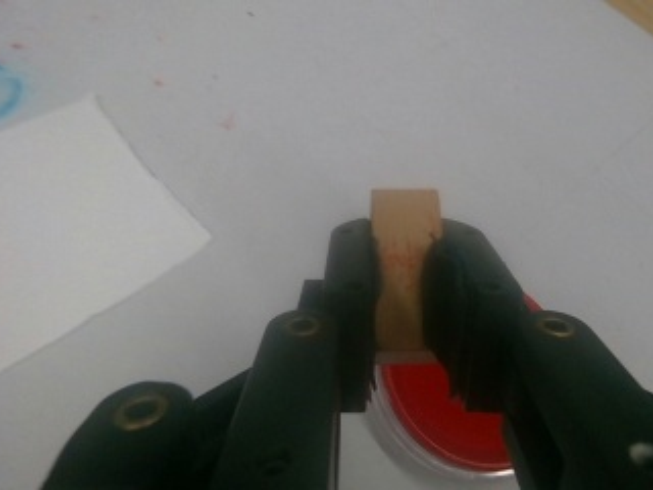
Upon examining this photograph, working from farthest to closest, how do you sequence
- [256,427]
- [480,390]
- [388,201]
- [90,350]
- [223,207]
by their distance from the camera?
[223,207], [90,350], [388,201], [480,390], [256,427]

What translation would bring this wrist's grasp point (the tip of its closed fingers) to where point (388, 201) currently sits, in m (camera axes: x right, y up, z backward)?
(-0.002, 0.020, -0.006)

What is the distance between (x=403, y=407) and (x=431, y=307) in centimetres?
7.2

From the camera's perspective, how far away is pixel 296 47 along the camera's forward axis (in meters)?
0.26

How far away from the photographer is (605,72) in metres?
0.28

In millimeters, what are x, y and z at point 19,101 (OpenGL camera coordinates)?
(-144, 68, -221)

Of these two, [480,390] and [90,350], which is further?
[90,350]

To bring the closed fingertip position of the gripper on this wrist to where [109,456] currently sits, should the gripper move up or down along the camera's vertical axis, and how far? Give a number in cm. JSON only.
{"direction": "down", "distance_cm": 1.7}

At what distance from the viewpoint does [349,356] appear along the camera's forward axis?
0.08m

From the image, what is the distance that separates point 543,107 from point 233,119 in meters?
0.18

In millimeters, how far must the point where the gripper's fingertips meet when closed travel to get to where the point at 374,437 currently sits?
82

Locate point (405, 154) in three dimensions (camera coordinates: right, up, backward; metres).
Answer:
(0.041, 0.047, -0.228)

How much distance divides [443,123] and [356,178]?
65 mm

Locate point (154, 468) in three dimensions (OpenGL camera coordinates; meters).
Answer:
(-0.020, -0.027, -0.054)

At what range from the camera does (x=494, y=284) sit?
80 millimetres

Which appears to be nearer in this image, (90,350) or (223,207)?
(90,350)

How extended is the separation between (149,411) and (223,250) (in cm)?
13.4

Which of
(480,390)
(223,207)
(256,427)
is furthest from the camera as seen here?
(223,207)

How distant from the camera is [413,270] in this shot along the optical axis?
0.10m

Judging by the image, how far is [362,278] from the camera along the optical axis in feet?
0.28

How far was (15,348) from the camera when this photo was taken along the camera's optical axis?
0.553 ft

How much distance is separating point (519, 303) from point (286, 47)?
22.4cm

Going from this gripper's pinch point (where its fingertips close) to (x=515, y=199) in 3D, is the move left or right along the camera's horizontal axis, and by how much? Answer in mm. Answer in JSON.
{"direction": "right", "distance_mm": 79}

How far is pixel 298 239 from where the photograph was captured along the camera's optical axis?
199 millimetres

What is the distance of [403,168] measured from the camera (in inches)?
8.78

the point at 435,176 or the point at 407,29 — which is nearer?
the point at 435,176

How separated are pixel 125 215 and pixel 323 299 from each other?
0.471ft
